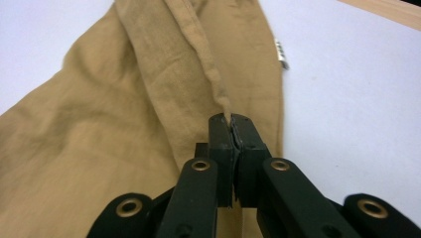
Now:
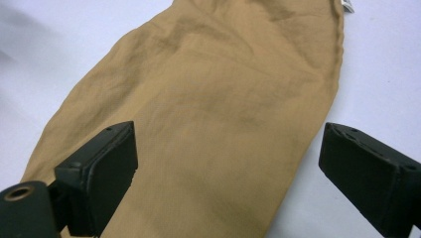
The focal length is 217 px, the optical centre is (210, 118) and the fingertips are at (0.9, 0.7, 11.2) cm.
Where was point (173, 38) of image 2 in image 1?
[53, 134]
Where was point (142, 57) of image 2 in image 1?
[3, 167]
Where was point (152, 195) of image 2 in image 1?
out of view
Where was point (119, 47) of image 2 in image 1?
out of view
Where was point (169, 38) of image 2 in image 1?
[46, 135]
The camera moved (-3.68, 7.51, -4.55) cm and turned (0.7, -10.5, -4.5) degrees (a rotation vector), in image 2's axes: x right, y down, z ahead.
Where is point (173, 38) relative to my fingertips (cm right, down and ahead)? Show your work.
Same point in image 1: (53, 134)
Lens distortion: small
Corrected for the turn = (53, 134) rotated by (-0.7, 10.5, 4.5) degrees = (106, 125)
Disparity in y = 125 - 38 = 87 px
Pixels from centre = 125 - 118 = 7 px
Depth = (focal length · move down - pixels from centre · move ahead) / disparity = (217 · 7.51 - 7 · (-4.55)) / 87 = (1629.67 - (-31.85)) / 87 = 1661.52 / 87 = 19.1 cm
Right of the camera = (x - centre x) · depth / focal length = (173 - 210) · 19.1 / 217 = -3.3 cm
Down from the camera = (y - centre y) · depth / focal length = (38 - 118) · 19.1 / 217 = -7.0 cm
From the fingertips = (right, down, depth) - fingertips = (-3.3, -7.0, 19.1) - (0.9, 0.7, 11.2) = (-4.2, -7.7, 7.9) cm
Between the fingers? no
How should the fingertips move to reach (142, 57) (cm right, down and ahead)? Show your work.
Same point in image 1: (3, 167)
Lens distortion: small
Corrected for the turn = (3, 167) rotated by (-0.7, 10.5, 4.5) degrees = (65, 150)
Disparity in y = 150 - 57 = 93 px
Pixels from centre = 150 - 118 = 32 px
Depth = (focal length · move down - pixels from centre · move ahead) / disparity = (217 · 7.51 - 32 · (-4.55)) / 93 = (1629.67 - (-145.6)) / 93 = 1775.27 / 93 = 19.1 cm
Right of the camera = (x - centre x) · depth / focal length = (142 - 210) · 19.1 / 217 = -6.0 cm
Down from the camera = (y - centre y) · depth / focal length = (57 - 118) · 19.1 / 217 = -5.4 cm
From the fingertips = (right, down, depth) - fingertips = (-6.0, -5.4, 19.1) - (0.9, 0.7, 11.2) = (-6.9, -6.1, 7.9) cm
Between the fingers? no
